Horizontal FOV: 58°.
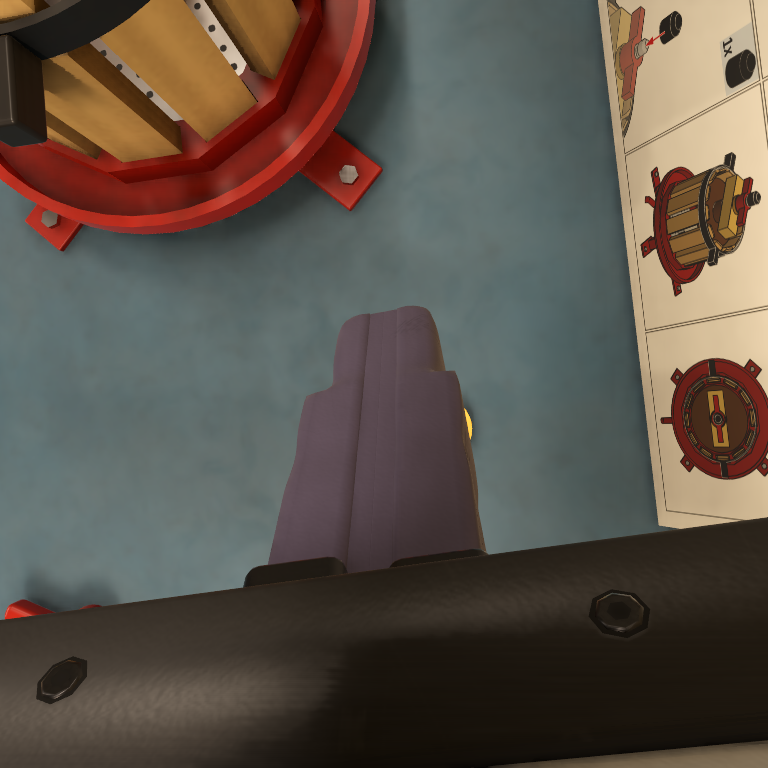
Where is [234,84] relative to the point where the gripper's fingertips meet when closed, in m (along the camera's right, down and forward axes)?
(-0.075, -0.139, 0.186)

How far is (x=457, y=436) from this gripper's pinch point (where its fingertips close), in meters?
0.052

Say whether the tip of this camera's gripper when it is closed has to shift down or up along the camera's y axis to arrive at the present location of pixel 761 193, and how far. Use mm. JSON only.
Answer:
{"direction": "up", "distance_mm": 79}

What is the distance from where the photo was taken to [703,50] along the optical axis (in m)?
0.337

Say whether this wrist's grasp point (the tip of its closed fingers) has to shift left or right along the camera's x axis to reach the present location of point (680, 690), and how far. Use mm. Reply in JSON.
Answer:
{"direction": "right", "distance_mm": 20}

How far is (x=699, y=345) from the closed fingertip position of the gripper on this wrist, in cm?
25.6

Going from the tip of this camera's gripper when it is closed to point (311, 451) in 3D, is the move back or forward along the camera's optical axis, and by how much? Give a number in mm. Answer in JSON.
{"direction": "back", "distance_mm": 44}

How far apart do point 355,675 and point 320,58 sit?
15.08 inches

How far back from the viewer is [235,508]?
0.427 metres

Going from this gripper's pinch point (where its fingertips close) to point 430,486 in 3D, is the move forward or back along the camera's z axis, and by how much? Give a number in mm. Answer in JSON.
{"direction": "back", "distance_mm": 58}

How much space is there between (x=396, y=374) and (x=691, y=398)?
0.286m

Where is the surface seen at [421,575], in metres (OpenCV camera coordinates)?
(0.004, 0.018, 0.065)

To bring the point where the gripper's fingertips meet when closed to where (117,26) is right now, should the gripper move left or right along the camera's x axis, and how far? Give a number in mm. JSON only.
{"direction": "left", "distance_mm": 103}

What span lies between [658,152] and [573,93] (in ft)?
0.231

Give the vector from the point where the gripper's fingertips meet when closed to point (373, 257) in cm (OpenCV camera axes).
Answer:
(-0.9, -6.9, 26.7)

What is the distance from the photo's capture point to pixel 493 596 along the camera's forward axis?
2.41 inches

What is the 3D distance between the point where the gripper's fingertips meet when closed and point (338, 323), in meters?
0.272

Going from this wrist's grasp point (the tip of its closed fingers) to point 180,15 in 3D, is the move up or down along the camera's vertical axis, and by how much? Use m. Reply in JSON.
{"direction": "up", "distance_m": 0.140}

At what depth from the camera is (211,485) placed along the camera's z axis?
42.9cm

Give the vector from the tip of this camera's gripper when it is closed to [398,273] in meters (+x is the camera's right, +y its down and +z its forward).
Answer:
(0.007, -0.059, 0.264)
